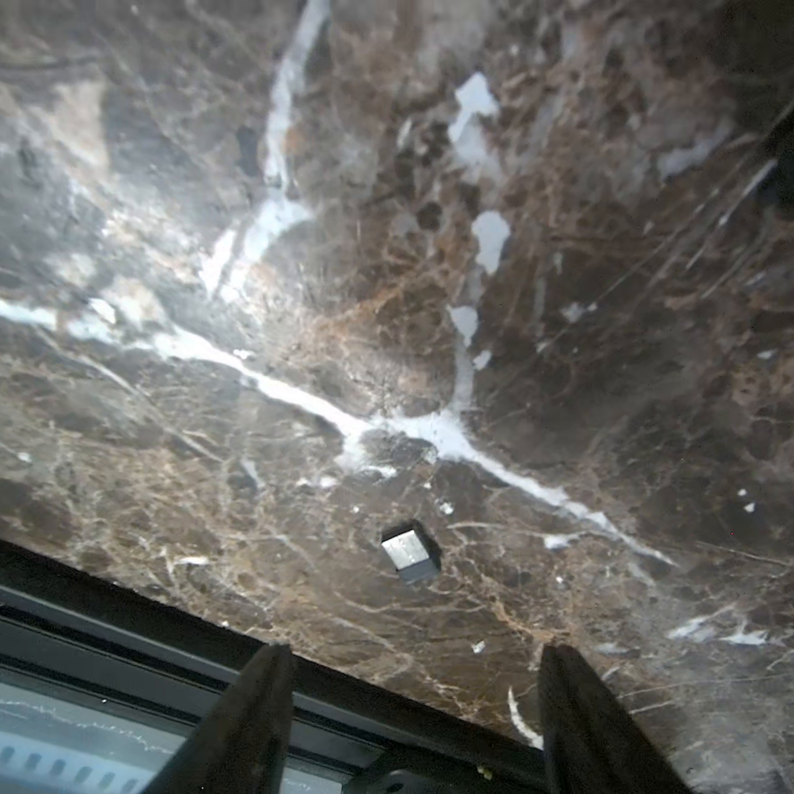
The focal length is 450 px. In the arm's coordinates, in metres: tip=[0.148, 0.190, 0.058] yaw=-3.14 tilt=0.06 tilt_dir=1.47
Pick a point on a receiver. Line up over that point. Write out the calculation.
Receiver: at (408, 551)
Where the gripper would land: (416, 493)
Gap right in the image ≈ -0.002 m
Gap up in the image ≈ -0.020 m
Image right, in the arm's axes = (cos(yaw), sin(yaw)) = (cos(-3.14), sin(-3.14)) = (-1.000, -0.002)
Image up, in the arm's axes = (-sin(yaw), cos(yaw)) = (0.002, -1.000)
Move = gap right × image right + gap up × image up = -0.002 × (-1.000, -0.002) + (-0.020) × (0.002, -1.000) = (0.002, 0.020) m
New position = tip + move = (0.148, 0.190) + (0.002, 0.020) = (0.150, 0.210) m
Length of the move = √(0.002² + 0.020²) = 0.02010 m
Lined up before the move (within 0.02 m)? 0.02010 ≥ 0.02, so no
